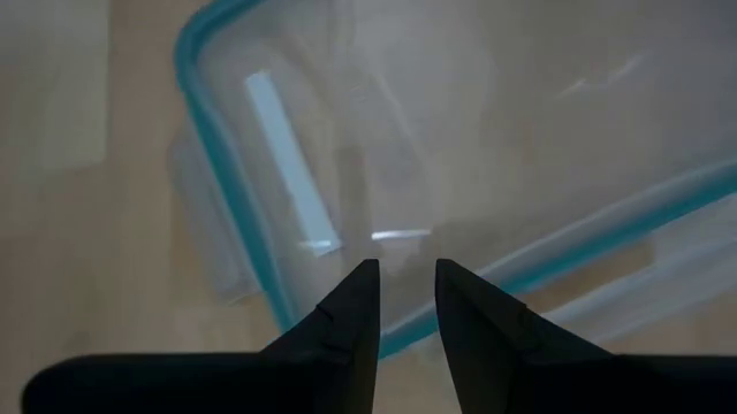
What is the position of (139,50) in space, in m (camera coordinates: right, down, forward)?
(-0.124, -0.086, 0.200)

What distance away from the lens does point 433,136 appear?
15.9 cm

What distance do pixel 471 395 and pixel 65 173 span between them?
0.233 metres

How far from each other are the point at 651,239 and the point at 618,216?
0.013 m

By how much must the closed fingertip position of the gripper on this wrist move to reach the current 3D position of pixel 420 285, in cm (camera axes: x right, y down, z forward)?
(1.0, 1.3, 4.5)

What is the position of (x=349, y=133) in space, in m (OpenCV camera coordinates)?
(-0.009, -0.034, 0.168)

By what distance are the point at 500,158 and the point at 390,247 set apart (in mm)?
58

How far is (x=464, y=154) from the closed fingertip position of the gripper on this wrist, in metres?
0.068

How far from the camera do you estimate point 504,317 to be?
6.9cm

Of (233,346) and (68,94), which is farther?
(68,94)

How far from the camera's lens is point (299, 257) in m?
0.167

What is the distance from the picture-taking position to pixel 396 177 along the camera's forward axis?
0.161 m

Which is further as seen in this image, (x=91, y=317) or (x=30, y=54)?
(x=30, y=54)

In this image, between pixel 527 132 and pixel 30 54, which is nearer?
pixel 527 132

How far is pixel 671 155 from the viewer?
0.138m

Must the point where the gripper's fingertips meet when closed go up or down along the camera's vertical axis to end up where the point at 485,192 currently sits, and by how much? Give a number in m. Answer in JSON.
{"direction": "up", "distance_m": 0.025}

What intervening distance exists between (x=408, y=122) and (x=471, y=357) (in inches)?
4.34

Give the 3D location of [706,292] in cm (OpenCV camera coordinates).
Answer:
(12.0, 3.0, 13.2)

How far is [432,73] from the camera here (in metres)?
0.162

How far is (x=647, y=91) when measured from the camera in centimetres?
14.2

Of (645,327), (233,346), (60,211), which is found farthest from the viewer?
(60,211)

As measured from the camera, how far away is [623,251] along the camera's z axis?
0.139 m

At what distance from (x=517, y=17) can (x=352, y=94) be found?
0.252 feet

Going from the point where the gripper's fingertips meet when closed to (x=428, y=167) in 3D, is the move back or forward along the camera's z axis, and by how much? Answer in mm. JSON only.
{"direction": "forward", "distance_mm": 49}

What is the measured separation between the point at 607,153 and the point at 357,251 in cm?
10.7

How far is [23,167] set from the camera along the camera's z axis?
8.22 inches

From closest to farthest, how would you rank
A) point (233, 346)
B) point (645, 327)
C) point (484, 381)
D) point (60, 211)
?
point (484, 381), point (645, 327), point (233, 346), point (60, 211)
